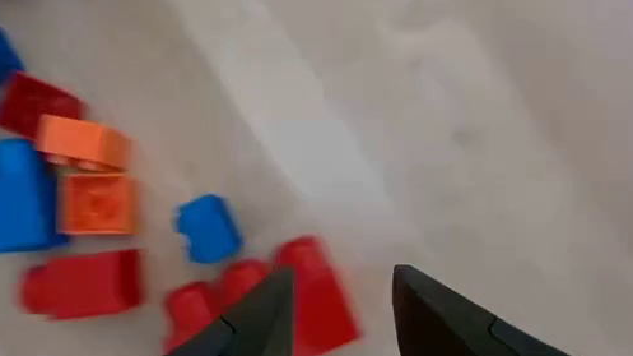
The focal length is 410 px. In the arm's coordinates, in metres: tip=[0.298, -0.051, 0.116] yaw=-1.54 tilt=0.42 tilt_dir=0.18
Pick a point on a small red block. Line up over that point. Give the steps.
Small red block: pixel (35, 98)
Where the gripper would land: (337, 254)
Offset right in the picture ~ -0.163 m
Offset up in the picture ~ 0.083 m
Picture right, in the arm's axes = (cos(yaw), sin(yaw)) = (cos(-1.54), sin(-1.54)) = (0.031, -1.000)
Picture up, in the arm's axes = (-sin(yaw), cos(yaw)) = (1.000, 0.031)
Move = offset right * picture right + offset up * picture up = -0.163 * (0.031, -1.000) + 0.083 * (1.000, 0.031) = (0.078, 0.166) m
New position = tip + move = (0.298, -0.051) + (0.078, 0.166) = (0.376, 0.115) m
Length of the move = sqrt(0.078**2 + 0.166**2) = 0.183 m
Lined up to begin with (within 0.02 m)? 0.183 >= 0.02, so no
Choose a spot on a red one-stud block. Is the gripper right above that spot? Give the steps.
Red one-stud block: pixel (85, 285)
Where the gripper would land: (337, 254)
Offset right in the picture ~ -0.127 m
Offset up in the picture ~ -0.015 m
Picture right, in the arm's axes = (cos(yaw), sin(yaw)) = (cos(-1.54), sin(-1.54)) = (0.031, -1.000)
Picture up, in the arm's axes = (-sin(yaw), cos(yaw)) = (1.000, 0.031)
Move = offset right * picture right + offset up * picture up = -0.127 * (0.031, -1.000) + (-0.015) * (1.000, 0.031) = (-0.019, 0.127) m
New position = tip + move = (0.298, -0.051) + (-0.019, 0.127) = (0.279, 0.076) m
Length of the move = sqrt((-0.019)**2 + 0.127**2) = 0.128 m
Lined up (within 0.02 m)? 0.128 >= 0.02, so no
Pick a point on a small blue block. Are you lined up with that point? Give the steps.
Small blue block: pixel (206, 226)
Where the gripper would land: (337, 254)
Offset right in the picture ~ -0.066 m
Offset up in the picture ~ 0.015 m
Picture right, in the arm's axes = (cos(yaw), sin(yaw)) = (cos(-1.54), sin(-1.54)) = (0.031, -1.000)
Picture up, in the arm's axes = (-sin(yaw), cos(yaw)) = (1.000, 0.031)
Move = offset right * picture right + offset up * picture up = -0.066 * (0.031, -1.000) + 0.015 * (1.000, 0.031) = (0.013, 0.066) m
New position = tip + move = (0.298, -0.051) + (0.013, 0.066) = (0.311, 0.015) m
Length of the move = sqrt(0.013**2 + 0.066**2) = 0.067 m
Lined up (within 0.02 m)? 0.067 >= 0.02, so no
